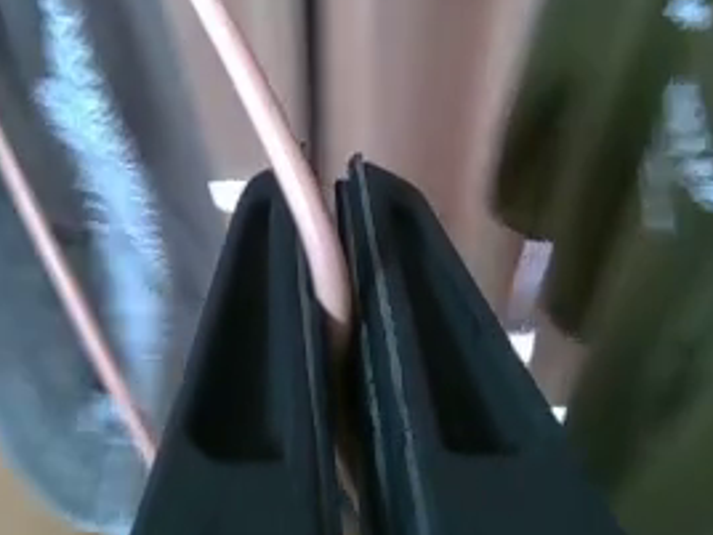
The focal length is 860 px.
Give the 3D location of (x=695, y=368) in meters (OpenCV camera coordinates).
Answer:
(0.149, 0.044, 0.400)

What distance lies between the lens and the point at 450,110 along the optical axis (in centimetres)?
93.1

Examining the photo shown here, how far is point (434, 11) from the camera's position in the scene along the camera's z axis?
2.737 feet

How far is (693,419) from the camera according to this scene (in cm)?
40.0

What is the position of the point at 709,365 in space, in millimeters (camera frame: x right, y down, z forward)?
(149, 42, 385)

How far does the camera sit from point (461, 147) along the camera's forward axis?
0.970 metres

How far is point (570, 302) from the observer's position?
718 millimetres

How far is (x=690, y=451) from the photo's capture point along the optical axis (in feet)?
1.333

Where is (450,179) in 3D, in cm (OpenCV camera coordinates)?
(10.7, -10.4, 101.6)

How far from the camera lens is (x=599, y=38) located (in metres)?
0.575

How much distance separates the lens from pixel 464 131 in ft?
3.119

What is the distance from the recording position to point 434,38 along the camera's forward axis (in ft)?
2.817
